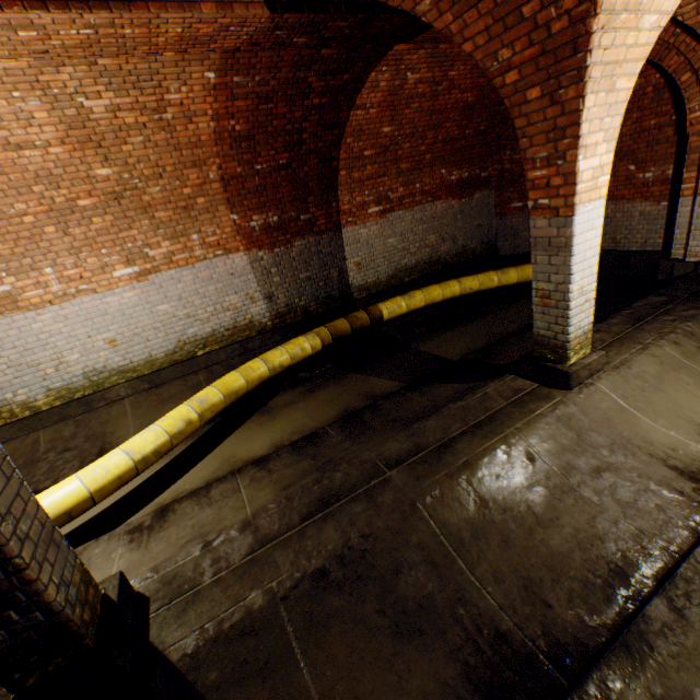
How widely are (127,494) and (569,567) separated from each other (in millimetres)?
4879

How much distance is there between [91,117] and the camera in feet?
14.7

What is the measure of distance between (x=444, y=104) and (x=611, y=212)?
435 cm

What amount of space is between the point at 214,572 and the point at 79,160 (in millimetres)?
5525

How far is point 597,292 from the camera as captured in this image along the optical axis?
705 cm

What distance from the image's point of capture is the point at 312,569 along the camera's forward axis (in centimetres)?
255

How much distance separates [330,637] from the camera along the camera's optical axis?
230 cm

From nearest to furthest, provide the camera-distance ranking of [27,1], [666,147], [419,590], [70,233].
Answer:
[419,590]
[27,1]
[70,233]
[666,147]

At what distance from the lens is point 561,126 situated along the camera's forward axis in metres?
2.97

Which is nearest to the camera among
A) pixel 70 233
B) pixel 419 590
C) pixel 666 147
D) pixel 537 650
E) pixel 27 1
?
pixel 537 650

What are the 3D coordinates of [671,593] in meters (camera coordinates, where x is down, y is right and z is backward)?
(1.65, 2.18, -2.38)

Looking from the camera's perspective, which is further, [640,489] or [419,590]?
[640,489]

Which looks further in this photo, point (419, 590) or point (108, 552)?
point (108, 552)

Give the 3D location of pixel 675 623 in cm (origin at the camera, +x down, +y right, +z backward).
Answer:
(174, 207, -222)

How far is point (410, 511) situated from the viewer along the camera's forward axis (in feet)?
9.35

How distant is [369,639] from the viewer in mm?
2289

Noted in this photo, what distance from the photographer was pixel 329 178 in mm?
6953

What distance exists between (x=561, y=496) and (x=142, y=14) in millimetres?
5671

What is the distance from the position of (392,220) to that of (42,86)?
19.7 ft

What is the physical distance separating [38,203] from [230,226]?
8.69 ft

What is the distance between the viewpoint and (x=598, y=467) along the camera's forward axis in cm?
316

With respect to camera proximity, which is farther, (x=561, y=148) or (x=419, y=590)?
(x=561, y=148)

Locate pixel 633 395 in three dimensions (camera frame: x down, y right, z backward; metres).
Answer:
(0.49, 3.05, -3.76)
